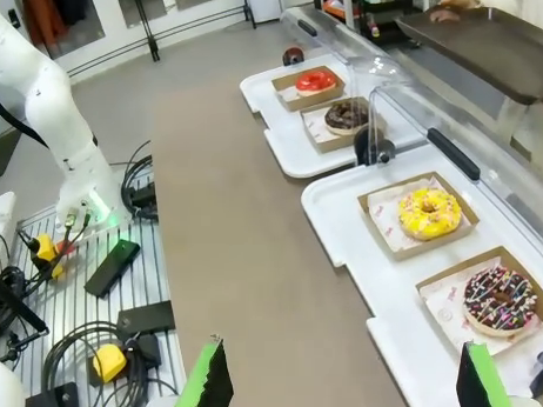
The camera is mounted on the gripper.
To centre the brown cardboard box at (426, 246) in the frame, would a right or left pan of the camera help?
[A] right [B] left
Answer: [A] right
If you swept your gaze across the photo from one side edge to the other, which edge, right or left, should you start from to reach the brown cardboard box at (426, 246) as early as possible?
[A] right [B] left
Answer: [A] right
To hold on to the yellow donut for as long as possible while panning, which way should the camera go, left or right?
[A] left [B] right
Answer: [B] right
